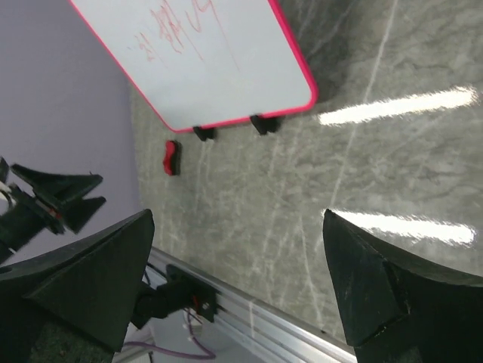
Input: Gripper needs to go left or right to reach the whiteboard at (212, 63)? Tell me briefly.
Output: Left!
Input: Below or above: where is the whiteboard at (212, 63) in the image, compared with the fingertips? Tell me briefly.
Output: In the image, the whiteboard at (212, 63) is above the fingertips.
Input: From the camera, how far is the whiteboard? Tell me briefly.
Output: Looks like 361 millimeters.
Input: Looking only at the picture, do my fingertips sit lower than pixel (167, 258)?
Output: No.
